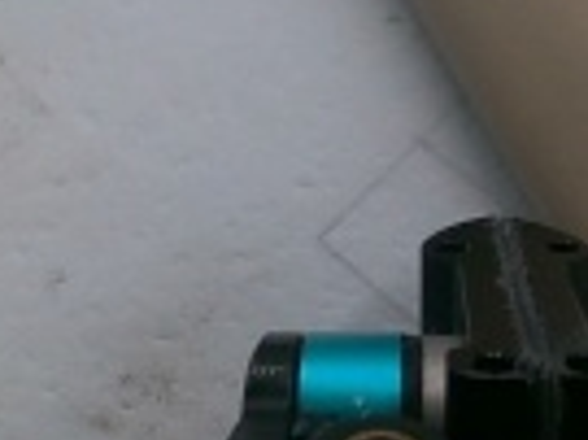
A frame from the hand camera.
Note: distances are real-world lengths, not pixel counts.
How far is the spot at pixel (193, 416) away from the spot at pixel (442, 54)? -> 5.9 cm
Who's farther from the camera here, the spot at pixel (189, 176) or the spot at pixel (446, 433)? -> the spot at pixel (189, 176)
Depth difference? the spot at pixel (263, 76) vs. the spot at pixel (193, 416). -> 2.2 cm
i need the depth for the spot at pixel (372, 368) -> 7.7 cm
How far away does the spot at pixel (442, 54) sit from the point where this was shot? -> 13.0 cm
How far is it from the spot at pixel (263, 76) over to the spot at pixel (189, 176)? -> 1.8 cm
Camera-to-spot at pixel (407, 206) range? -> 12.1 cm
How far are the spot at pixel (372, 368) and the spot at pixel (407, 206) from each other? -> 4.7 cm
